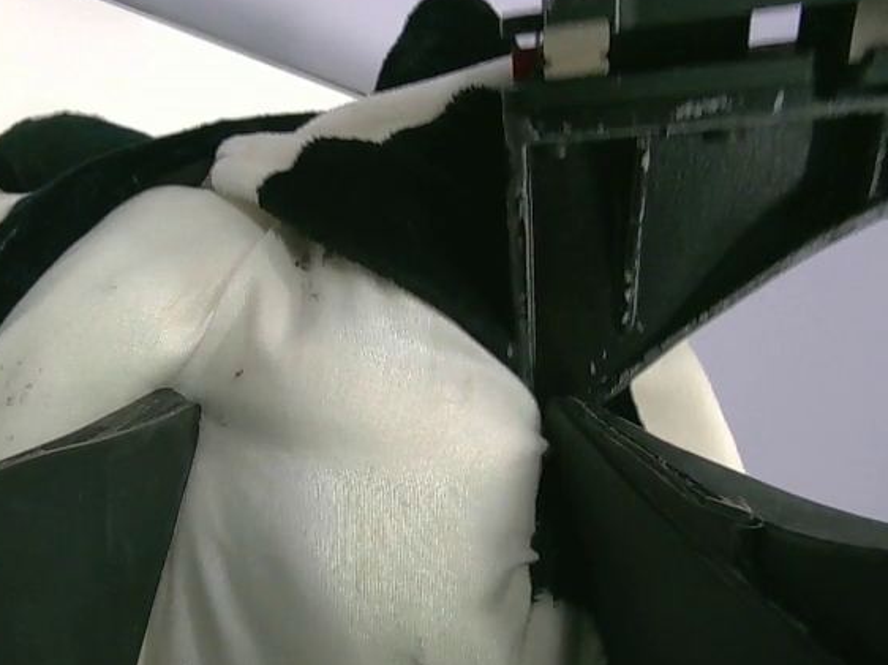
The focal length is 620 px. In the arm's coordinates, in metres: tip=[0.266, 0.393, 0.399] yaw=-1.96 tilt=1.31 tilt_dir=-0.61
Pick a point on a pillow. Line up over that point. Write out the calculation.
Pillow: at (351, 585)
Going straight down, the gripper lands at: (367, 407)
Error right in the image ≈ -0.019 m
Error up in the image ≈ -0.039 m
Image right, in the arm's axes = (cos(yaw), sin(yaw)) = (cos(-1.96), sin(-1.96)) = (-0.379, -0.925)
Image up, in the arm's axes = (-sin(yaw), cos(yaw)) = (0.925, -0.379)
Move = error right × image right + error up × image up = -0.019 × (-0.379, -0.925) + (-0.039) × (0.925, -0.379) = (-0.029, 0.032) m
Goal = tip + move = (0.266, 0.393) + (-0.029, 0.032) = (0.237, 0.425) m
Distance to move = √((-0.029)² + 0.032²) = 0.043 m
Already lined up (within 0.02 m)? 0.043 ≥ 0.02, so no
